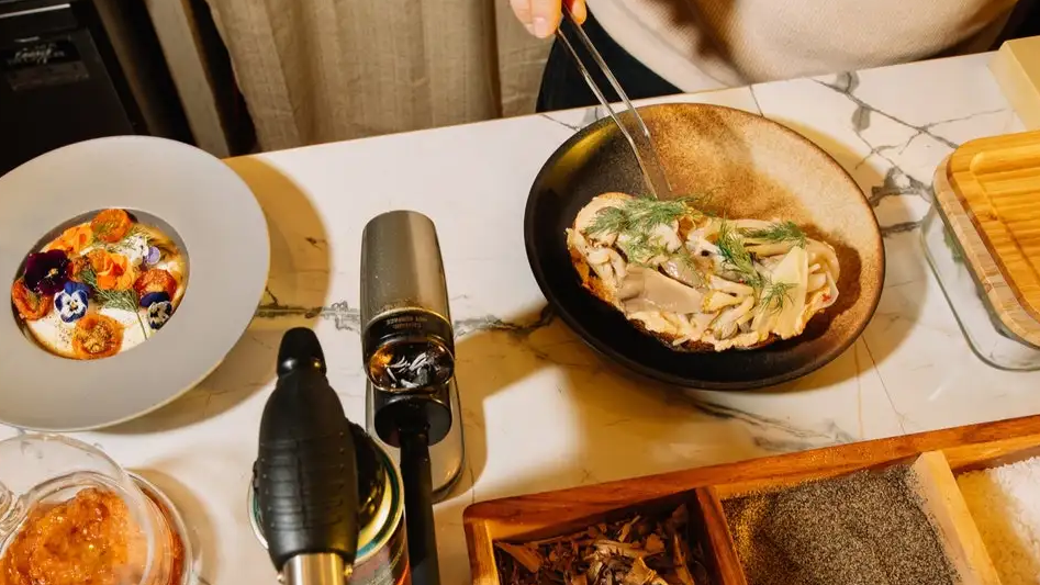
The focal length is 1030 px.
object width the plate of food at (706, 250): 22.1 cm
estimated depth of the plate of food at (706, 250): 63.1 cm
